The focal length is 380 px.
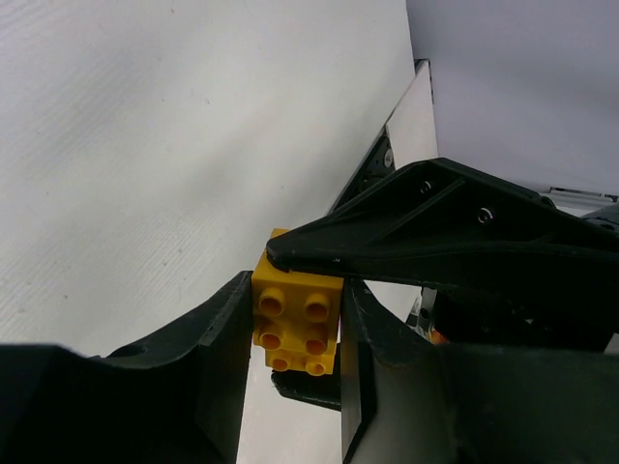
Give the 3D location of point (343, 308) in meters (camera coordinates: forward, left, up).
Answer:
(0.120, -0.012, -0.022)

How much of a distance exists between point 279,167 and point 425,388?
1.228ft

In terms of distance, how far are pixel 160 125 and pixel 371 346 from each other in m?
0.262

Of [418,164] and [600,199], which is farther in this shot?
[600,199]

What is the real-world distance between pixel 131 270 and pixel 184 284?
55 mm

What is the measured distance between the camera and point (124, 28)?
24.4 centimetres

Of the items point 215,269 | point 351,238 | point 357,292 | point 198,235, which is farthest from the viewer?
point 215,269

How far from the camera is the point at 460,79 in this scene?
2.180 ft

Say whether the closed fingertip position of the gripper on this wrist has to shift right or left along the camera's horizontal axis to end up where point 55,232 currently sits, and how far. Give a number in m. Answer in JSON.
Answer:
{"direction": "left", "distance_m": 0.154}

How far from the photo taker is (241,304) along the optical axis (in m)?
0.117

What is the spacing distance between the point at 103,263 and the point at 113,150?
8.0 cm

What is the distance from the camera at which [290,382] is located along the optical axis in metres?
0.174

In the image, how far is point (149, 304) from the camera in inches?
12.15

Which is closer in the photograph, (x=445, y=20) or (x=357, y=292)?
(x=357, y=292)

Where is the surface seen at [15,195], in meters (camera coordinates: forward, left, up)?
(0.217, 0.168, 0.025)

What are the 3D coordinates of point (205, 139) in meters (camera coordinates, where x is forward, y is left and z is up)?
(0.318, 0.084, 0.083)

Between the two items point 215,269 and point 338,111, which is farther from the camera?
point 338,111

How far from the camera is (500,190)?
0.453 ft

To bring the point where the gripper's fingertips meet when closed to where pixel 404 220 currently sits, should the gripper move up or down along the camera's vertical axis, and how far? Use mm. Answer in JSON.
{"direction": "up", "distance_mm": 23}

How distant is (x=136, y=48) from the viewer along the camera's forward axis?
25.5 centimetres

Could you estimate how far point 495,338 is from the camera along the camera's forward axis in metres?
0.166

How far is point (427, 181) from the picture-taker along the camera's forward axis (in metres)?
0.164

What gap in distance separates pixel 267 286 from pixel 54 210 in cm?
17.8

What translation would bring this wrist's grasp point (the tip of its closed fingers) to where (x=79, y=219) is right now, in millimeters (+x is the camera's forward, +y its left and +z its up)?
(99, 144, 29)

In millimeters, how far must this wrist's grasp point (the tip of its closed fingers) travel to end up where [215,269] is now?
227

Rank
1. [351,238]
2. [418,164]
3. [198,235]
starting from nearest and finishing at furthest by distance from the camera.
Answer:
[351,238] → [418,164] → [198,235]

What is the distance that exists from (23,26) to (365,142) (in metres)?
0.423
